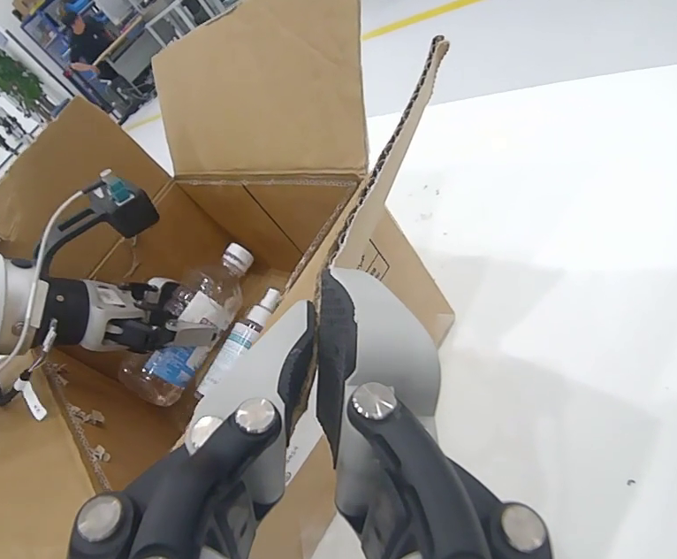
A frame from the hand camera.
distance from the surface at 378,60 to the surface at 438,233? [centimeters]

213.1cm

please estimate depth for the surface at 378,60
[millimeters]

2258mm

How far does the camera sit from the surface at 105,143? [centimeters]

41.4cm

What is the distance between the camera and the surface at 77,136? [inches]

15.8in

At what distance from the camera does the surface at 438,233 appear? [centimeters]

42.9cm

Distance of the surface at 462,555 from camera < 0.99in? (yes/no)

No

